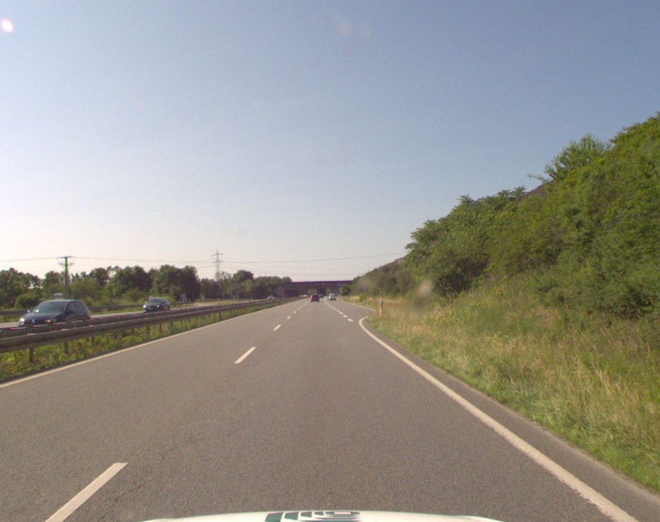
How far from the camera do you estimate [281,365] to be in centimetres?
1245

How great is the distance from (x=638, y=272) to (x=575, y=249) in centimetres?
530

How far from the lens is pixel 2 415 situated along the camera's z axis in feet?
23.7

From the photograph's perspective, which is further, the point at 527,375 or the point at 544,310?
the point at 544,310

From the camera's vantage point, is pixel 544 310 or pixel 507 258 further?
pixel 507 258

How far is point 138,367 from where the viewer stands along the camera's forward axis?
12.4m

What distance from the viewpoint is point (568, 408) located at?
6427 mm

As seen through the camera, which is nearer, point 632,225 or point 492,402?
point 492,402

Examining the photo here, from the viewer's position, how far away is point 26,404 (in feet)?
26.3

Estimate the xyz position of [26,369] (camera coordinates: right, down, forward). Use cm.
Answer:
(-657, 233, 1211)

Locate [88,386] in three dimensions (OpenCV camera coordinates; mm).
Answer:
(-4198, 2150, 9742)

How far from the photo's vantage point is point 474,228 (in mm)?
36060

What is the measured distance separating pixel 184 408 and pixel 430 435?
349 cm

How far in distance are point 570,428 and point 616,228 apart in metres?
8.40

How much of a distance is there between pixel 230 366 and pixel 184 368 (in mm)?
994

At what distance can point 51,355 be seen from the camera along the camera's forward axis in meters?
14.8

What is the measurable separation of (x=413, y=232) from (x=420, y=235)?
3.38 feet

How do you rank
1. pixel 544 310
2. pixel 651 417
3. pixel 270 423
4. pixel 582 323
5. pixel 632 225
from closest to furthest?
1. pixel 651 417
2. pixel 270 423
3. pixel 632 225
4. pixel 582 323
5. pixel 544 310

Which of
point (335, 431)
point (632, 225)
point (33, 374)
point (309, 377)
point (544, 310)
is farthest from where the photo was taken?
point (544, 310)

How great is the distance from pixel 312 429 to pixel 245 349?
9.90 metres

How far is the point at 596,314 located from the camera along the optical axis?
13633mm

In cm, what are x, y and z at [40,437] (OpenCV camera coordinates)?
(-319, 192, 613)

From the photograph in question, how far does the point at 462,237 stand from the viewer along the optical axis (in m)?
36.8
